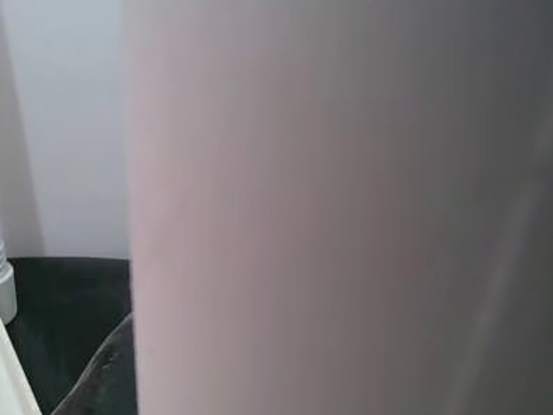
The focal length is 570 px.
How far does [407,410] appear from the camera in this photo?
0.060 meters

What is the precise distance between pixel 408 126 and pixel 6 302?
46.0 cm

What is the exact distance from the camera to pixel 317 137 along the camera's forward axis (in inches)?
2.24

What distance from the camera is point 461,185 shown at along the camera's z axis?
0.054m

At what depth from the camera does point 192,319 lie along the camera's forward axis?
0.218 ft

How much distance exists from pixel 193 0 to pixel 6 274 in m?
0.456

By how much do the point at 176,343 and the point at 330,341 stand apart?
2.0 cm

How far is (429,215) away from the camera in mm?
55

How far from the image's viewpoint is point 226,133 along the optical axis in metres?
0.061

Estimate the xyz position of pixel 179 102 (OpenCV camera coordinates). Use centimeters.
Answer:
(-1.1, -1.1, 6.2)

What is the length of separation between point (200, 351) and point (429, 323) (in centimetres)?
2.6

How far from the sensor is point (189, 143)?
63 mm

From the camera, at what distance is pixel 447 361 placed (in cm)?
5.9

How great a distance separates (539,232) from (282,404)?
3.2cm

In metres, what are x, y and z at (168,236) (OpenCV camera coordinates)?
(-0.013, 0.004, 0.069)

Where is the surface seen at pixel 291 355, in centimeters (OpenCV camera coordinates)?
(0.2, 1.6, 6.1)

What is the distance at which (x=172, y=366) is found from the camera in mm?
68
